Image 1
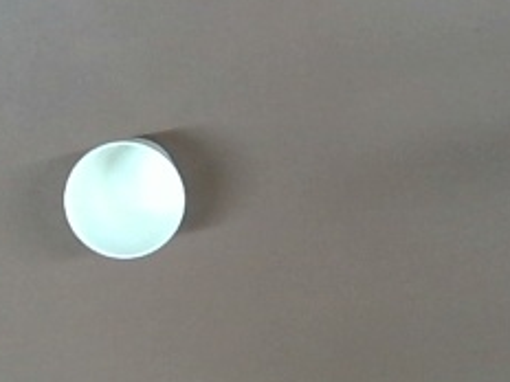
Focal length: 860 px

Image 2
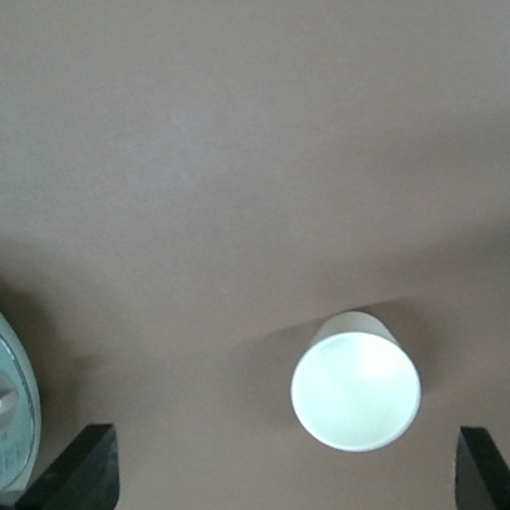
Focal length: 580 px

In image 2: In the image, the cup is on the right.
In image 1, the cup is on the left.
